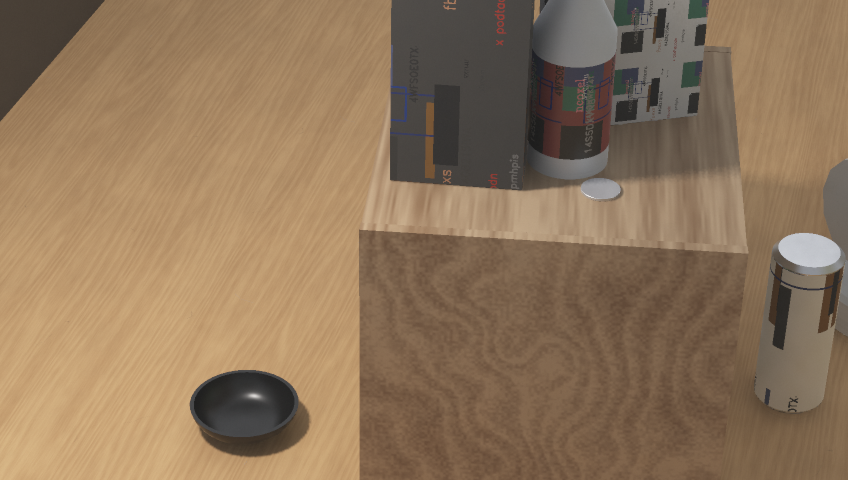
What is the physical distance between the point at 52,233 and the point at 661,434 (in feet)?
2.048

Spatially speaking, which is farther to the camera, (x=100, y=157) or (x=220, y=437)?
(x=100, y=157)

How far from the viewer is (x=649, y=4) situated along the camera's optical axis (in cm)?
132.5

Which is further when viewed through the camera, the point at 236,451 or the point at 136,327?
the point at 136,327

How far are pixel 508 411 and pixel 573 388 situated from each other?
47 millimetres

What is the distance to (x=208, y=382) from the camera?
1.508 m

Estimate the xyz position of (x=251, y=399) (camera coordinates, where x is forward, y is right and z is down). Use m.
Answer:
(1.518, -0.130, 0.120)

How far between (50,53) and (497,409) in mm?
809

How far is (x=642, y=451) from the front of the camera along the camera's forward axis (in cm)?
133.5

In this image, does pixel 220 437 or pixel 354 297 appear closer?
pixel 220 437

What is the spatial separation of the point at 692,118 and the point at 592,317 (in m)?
0.184

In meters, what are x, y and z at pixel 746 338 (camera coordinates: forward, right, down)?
(1.603, 0.256, 0.078)

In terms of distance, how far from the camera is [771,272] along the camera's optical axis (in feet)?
4.836

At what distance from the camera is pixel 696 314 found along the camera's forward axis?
1.270 meters

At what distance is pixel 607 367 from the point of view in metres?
1.299

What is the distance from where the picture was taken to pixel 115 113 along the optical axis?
6.178 ft

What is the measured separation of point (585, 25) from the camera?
1257 mm
